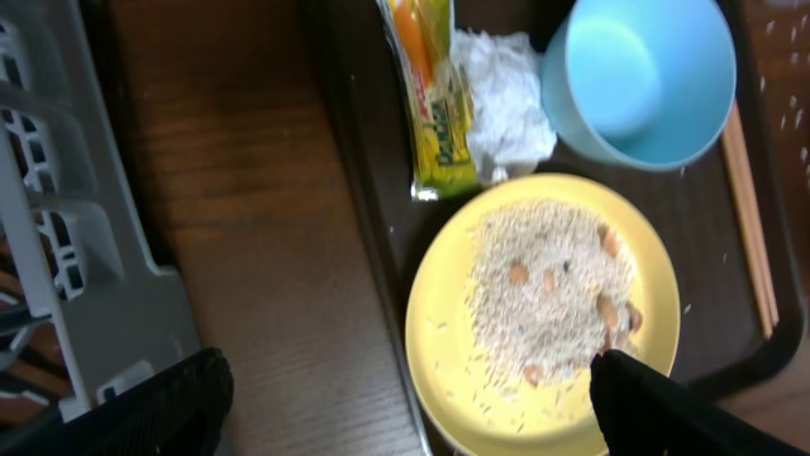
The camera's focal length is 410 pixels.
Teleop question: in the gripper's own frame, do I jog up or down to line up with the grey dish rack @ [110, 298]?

down

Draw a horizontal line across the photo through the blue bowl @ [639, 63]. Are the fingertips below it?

yes

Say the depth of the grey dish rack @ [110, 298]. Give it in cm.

approx. 16.4 centimeters

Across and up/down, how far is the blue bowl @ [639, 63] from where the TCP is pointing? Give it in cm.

right 15.9 centimeters, then up 5.1 centimeters

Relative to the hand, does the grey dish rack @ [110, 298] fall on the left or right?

left

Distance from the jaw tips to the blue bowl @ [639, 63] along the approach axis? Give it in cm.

approx. 23.0 centimeters

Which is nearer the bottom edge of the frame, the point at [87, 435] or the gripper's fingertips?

the point at [87, 435]

